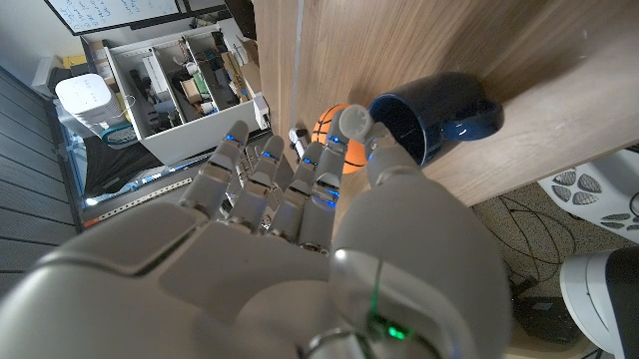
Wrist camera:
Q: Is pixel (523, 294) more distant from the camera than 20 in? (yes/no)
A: yes
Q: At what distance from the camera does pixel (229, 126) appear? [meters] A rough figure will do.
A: 2.00 m
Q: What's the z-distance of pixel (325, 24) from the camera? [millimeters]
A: 409 mm
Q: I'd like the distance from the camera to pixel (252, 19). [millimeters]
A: 825 mm
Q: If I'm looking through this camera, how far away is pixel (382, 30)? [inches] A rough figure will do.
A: 12 in
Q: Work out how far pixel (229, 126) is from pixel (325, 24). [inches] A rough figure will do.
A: 71 in
